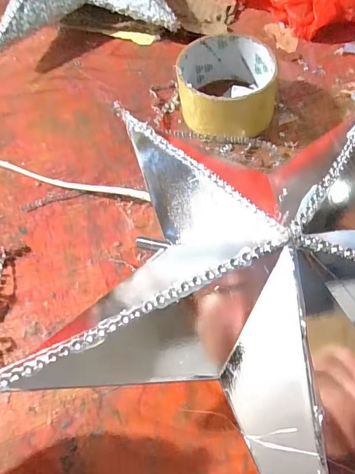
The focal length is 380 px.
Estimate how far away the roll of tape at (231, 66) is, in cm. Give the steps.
Edges: (227, 33), (226, 137)
Real size: about 8.7 cm
Size in the image = sqrt((227 - 226)^2 + (137 - 33)^2) = 104 px
Distance = focal length * real size / size in the image = 380 * 8.7 / 104 = 31.8 cm
